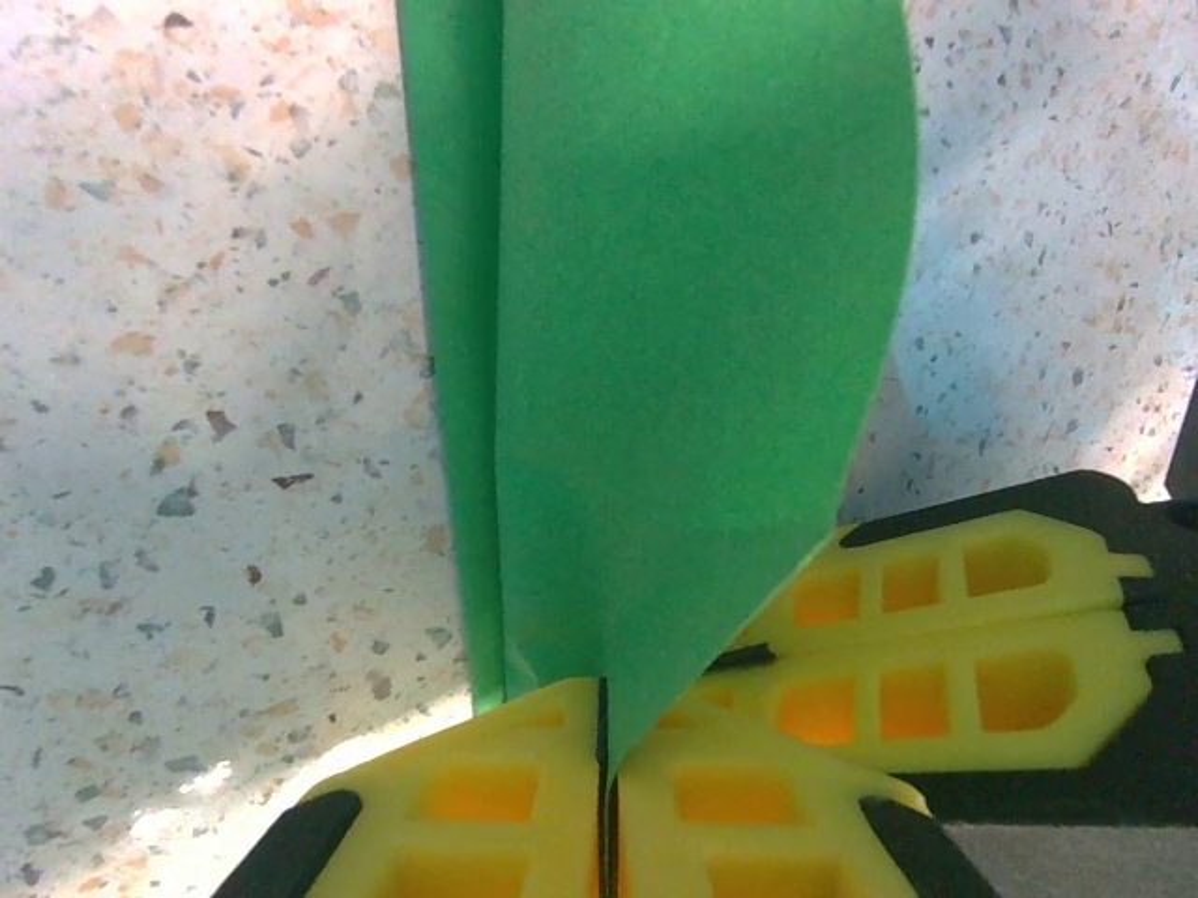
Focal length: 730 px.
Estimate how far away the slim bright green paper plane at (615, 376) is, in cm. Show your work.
True size ≈ 5.4 cm
Endpoints: (436, 391), (882, 356)
Apparent size = √((882 − 436)² + (391 − 356)²) = 447 px
Distance from the camera = focal length × true size ÷ apparent size = 730 × 5.4 ÷ 447 = 8.8 cm
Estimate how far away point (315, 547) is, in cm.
8.8
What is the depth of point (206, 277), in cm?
7.7
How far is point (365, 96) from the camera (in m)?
0.080
